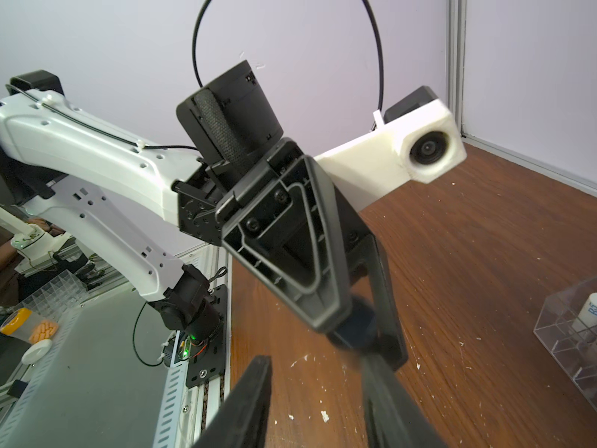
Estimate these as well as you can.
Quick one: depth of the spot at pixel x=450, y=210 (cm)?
54.7 centimetres
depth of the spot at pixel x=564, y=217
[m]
0.434 metres
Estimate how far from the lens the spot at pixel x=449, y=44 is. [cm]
59.9 centimetres
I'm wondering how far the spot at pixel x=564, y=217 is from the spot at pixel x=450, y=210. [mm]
180 millimetres
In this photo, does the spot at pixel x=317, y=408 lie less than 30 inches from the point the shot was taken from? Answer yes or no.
yes
